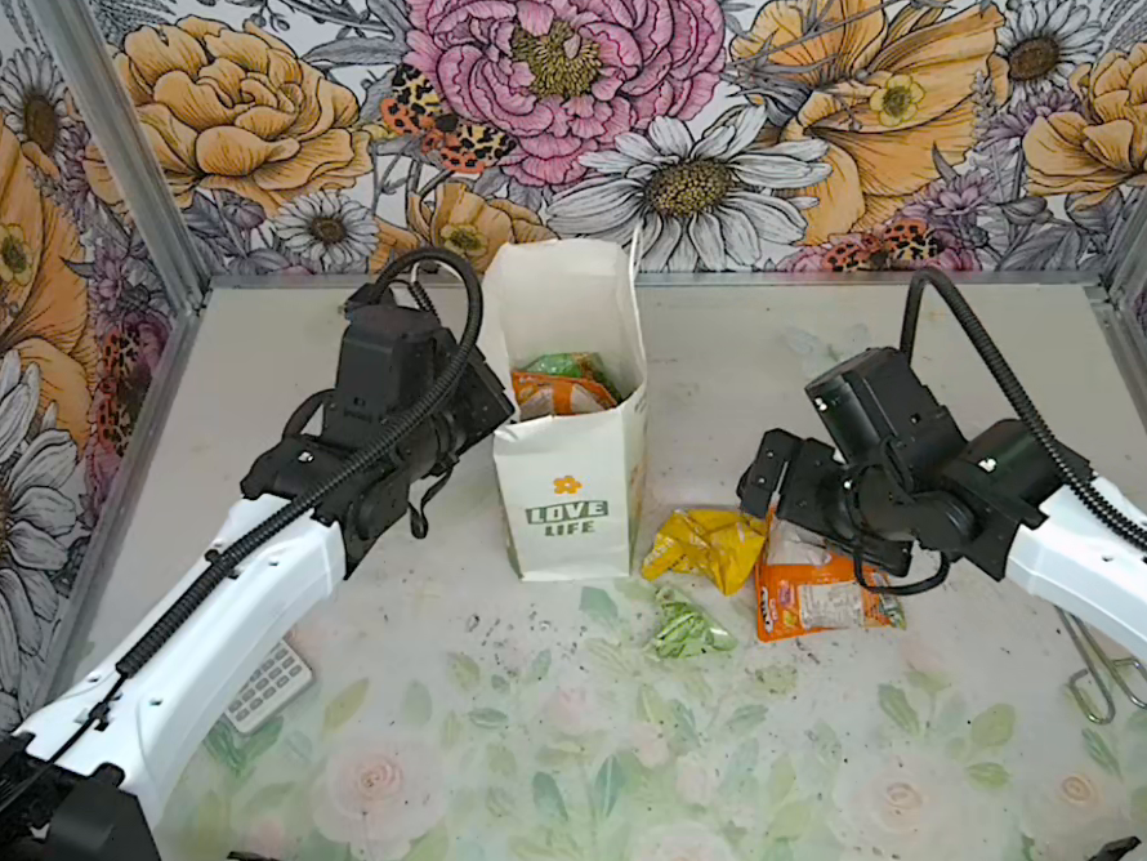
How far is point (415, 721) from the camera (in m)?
0.887
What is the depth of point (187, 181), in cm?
116.2
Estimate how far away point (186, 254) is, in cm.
121.9
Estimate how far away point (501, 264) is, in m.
0.927
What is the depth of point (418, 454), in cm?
66.4
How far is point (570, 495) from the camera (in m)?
0.865
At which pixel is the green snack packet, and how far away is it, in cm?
(584, 365), 98.3 cm
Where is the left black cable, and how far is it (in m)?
(477, 342), 0.625 m
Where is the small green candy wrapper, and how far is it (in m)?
(683, 629), 0.895 m
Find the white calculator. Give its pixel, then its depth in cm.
(284, 673), 89.6 cm
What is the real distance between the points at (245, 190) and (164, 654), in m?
0.818
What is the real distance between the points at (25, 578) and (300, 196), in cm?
51.0
